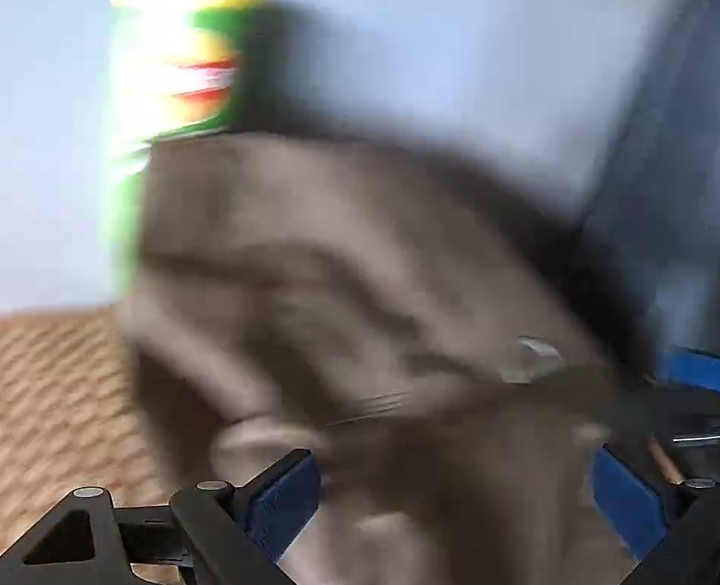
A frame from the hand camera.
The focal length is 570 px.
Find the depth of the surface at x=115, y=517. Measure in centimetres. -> approximately 8.5 centimetres
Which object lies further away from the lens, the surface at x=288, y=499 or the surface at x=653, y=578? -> the surface at x=288, y=499
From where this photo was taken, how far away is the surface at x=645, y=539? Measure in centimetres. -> approximately 9.1 centimetres
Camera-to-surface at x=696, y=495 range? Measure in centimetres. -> approximately 8.1 centimetres
